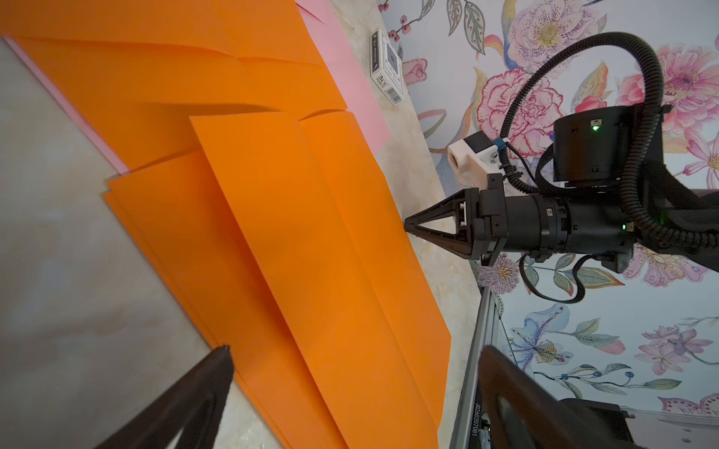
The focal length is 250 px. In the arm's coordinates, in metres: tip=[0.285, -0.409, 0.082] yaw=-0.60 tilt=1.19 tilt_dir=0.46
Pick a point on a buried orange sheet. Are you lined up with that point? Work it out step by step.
Buried orange sheet: pixel (275, 191)
Going straight down, the gripper lands at: (256, 360)
Error right in the image ≈ -0.012 m, ignoring height (the point only appears right of the landing spot because of the viewpoint)
Error up in the image ≈ 0.090 m
Image right, in the arm's axes = (cos(yaw), sin(yaw)) = (cos(-0.60), sin(-0.60)) = (0.825, -0.565)
Image up, in the arm's axes = (-sin(yaw), cos(yaw)) = (0.565, 0.825)
Move = error right × image right + error up × image up = -0.012 × (0.825, -0.565) + 0.090 × (0.565, 0.825) = (0.041, 0.081) m
Target = tip + move = (0.285, -0.409) + (0.041, 0.081) = (0.326, -0.328) m
Distance to move = √(0.041² + 0.081²) = 0.091 m
Lined up (within 0.02 m)? 0.091 ≥ 0.02, so no
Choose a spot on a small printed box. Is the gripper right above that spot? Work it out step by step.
Small printed box: pixel (385, 69)
Going straight down, the gripper lands at: (256, 360)
Error right in the image ≈ 0.115 m
Error up in the image ≈ 0.339 m
Image right, in the arm's axes = (cos(yaw), sin(yaw)) = (cos(-0.60), sin(-0.60)) = (0.825, -0.565)
Image up, in the arm's axes = (-sin(yaw), cos(yaw)) = (0.565, 0.825)
Move = error right × image right + error up × image up = 0.115 × (0.825, -0.565) + 0.339 × (0.565, 0.825) = (0.286, 0.215) m
Target = tip + move = (0.285, -0.409) + (0.286, 0.215) = (0.571, -0.194) m
Distance to move = √(0.286² + 0.215²) = 0.358 m
Lined up (within 0.02 m)? 0.358 ≥ 0.02, so no
